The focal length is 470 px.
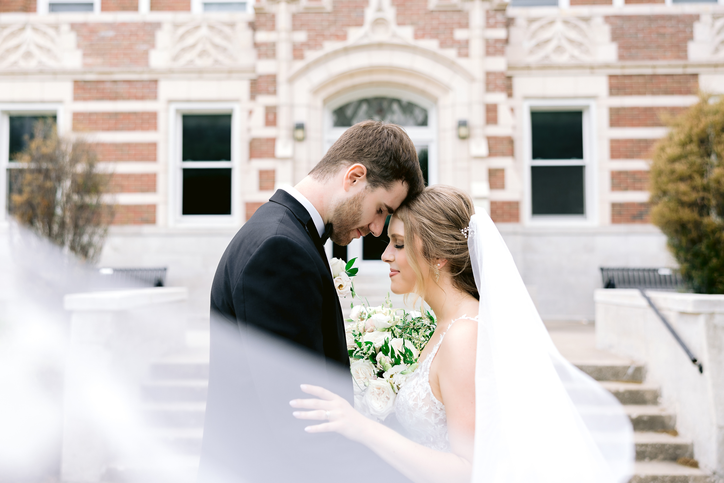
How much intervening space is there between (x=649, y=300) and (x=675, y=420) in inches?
48.2

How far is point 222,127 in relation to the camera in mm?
9773

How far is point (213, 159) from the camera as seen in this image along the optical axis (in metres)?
9.80

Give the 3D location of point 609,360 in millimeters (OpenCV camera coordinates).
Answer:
(2919, 1407, 5551)

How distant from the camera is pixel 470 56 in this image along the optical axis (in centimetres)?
894

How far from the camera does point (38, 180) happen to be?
6059 mm

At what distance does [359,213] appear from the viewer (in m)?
1.91

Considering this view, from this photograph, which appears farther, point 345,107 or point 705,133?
point 345,107

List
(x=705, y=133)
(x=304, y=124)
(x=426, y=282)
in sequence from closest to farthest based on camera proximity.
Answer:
1. (x=426, y=282)
2. (x=705, y=133)
3. (x=304, y=124)

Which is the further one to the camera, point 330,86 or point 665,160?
point 330,86

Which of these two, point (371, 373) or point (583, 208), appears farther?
point (583, 208)

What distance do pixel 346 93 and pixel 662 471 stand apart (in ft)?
25.8

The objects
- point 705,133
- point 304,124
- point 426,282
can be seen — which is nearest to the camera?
point 426,282

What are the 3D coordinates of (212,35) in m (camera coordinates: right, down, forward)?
(-2.99, -4.12, 9.43)

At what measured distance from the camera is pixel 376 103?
9672 millimetres

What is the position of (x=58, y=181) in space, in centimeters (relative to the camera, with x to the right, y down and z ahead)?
(-400, -78, 621)

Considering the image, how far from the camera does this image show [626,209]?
9.38 m

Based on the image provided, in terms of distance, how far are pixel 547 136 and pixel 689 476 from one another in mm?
7157

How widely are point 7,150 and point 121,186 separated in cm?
280

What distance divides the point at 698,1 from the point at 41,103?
1398 cm

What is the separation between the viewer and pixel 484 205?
8.64m

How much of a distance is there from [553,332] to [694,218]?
303 cm

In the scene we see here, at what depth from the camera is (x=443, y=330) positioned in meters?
2.23
